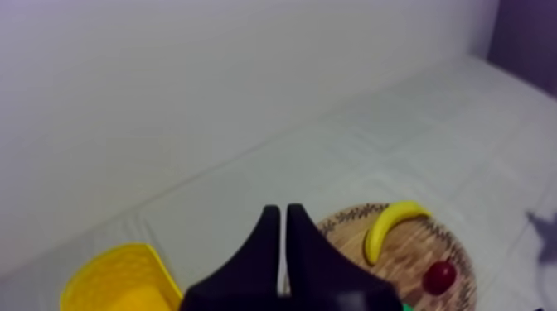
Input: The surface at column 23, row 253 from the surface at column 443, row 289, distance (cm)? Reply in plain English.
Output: Close to 84.1 cm.
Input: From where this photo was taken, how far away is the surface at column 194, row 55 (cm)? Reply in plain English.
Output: Roughly 57.6 cm from the viewpoint.
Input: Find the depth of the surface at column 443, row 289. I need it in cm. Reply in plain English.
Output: Maybe 43.3 cm.
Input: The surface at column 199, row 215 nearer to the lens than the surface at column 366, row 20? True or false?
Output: True.
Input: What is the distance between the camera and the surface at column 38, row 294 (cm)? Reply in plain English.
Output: The depth is 49.0 cm.
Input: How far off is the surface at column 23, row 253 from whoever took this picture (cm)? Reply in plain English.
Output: Depth: 52.6 cm.
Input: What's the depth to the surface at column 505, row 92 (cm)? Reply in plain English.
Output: It's about 92.3 cm away.
